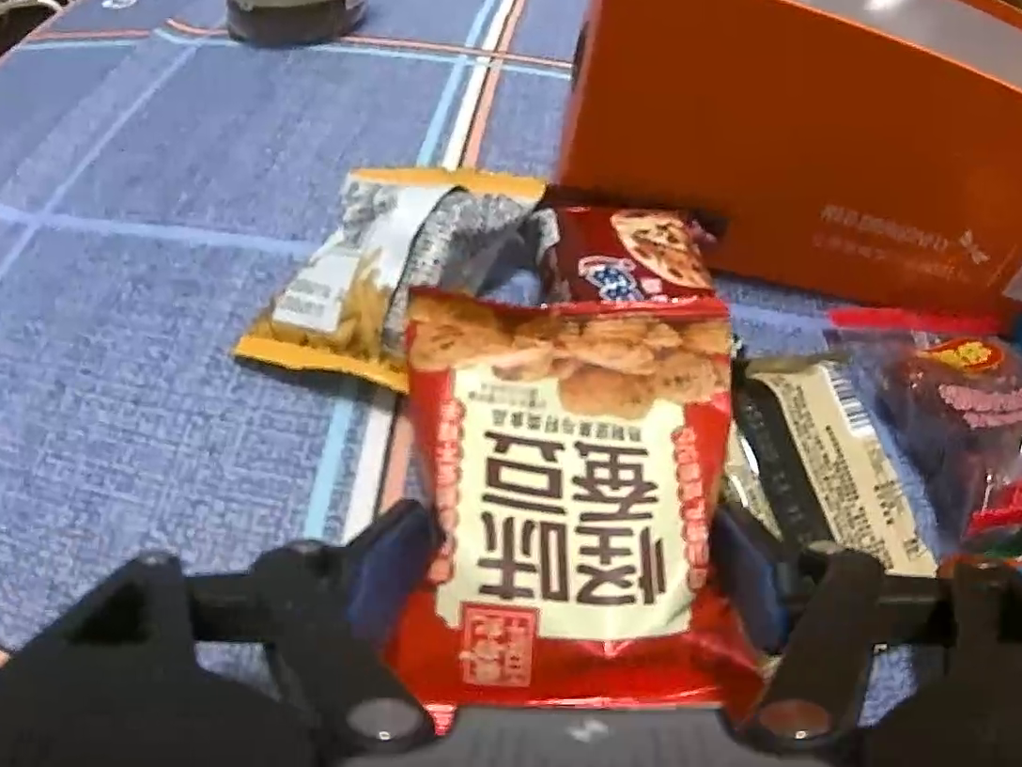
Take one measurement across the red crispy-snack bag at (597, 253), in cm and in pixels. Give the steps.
Real span ≈ 4.8 cm
Opposite edges: (538, 254), (699, 253)
Span in the image = √((699 − 538)² + (254 − 253)²) = 161 px
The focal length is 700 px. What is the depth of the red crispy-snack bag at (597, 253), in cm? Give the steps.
Distance from the camera = focal length × real span / span in the image = 700 × 4.8 / 161 = 20.9 cm
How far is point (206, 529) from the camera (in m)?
0.15
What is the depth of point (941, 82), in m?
0.18
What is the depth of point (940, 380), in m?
0.20
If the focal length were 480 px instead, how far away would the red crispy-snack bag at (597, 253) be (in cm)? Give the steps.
Distance from the camera = focal length × real span / span in the image = 480 × 4.8 / 161 = 14.3 cm
